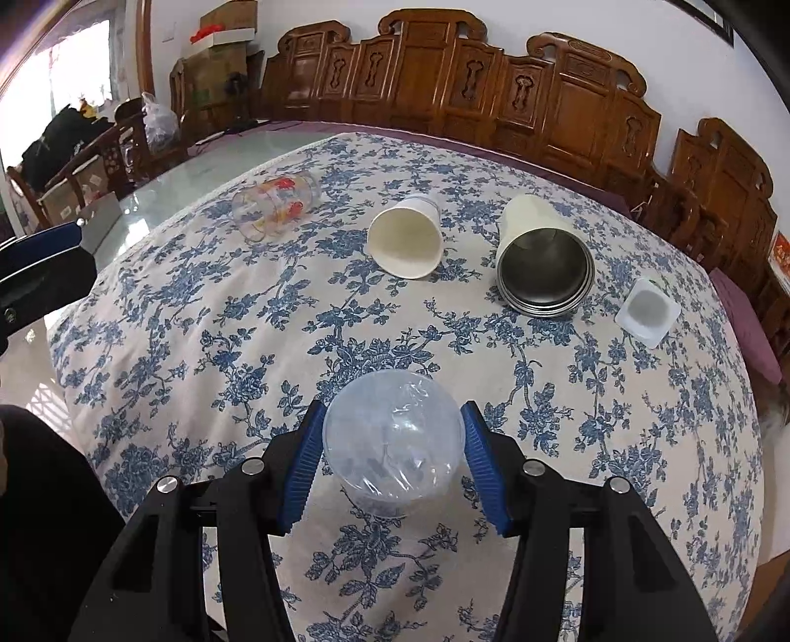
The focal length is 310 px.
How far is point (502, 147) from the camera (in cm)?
102.7
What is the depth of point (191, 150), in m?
1.100
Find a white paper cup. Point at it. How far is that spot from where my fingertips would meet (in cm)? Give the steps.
Where the fingertips would meet: pixel (395, 416), depth ≈ 12.9 cm
White paper cup: pixel (404, 235), depth ≈ 26.6 cm
Ahead = object depth − fingertip depth = 26.6 − 12.9 = 13.7 cm
Right of the fingertips ≈ 0.9 cm
Down from the fingertips ≈ -12.5 cm
Distance = √(ahead² + right² + down²) = √(13.7² + 0.9² + (-12.5)²) = 18.6 cm
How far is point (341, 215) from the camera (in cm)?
36.6
